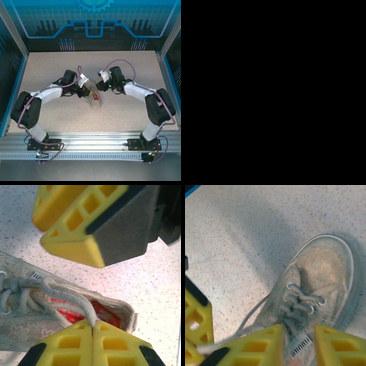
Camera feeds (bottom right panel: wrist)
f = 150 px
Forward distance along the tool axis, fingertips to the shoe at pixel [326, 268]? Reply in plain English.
The approach-axis offset between the TCP and the shoe at pixel [326, 268] is 9.4 cm.
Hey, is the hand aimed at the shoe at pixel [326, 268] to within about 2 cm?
Nope
